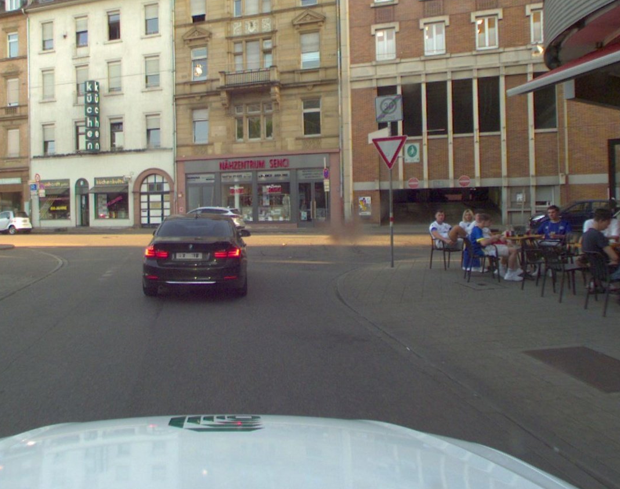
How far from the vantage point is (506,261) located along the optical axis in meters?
11.0

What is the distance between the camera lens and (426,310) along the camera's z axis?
860 centimetres

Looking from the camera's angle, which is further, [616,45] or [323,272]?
[323,272]

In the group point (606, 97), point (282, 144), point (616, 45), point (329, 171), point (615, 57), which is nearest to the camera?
point (615, 57)

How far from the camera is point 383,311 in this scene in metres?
8.55

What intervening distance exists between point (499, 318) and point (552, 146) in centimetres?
2641

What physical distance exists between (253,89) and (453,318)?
28222 millimetres

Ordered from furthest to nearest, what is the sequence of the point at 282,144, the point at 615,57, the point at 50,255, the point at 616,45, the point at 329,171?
the point at 282,144 > the point at 329,171 > the point at 50,255 > the point at 616,45 > the point at 615,57

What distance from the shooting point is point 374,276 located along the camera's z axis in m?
11.8

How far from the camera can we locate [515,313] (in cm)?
818

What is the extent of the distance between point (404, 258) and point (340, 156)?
58.6 ft

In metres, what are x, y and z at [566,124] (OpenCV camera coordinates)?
(12.66, -6.16, 31.24)

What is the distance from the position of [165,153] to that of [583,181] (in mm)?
23574

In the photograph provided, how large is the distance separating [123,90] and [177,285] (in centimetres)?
3125

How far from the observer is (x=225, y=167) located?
34761 mm

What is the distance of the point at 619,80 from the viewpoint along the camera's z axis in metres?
12.2

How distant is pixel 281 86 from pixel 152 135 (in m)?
13.3

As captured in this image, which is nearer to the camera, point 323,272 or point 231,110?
point 323,272

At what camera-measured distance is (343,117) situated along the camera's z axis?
33288 millimetres

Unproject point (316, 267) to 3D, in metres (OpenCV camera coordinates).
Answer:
(0.03, 0.54, 14.19)

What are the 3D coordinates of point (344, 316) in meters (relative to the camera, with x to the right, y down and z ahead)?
(0.40, 0.98, 8.19)

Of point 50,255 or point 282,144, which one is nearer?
point 50,255

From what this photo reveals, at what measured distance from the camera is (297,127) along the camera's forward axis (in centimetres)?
3386
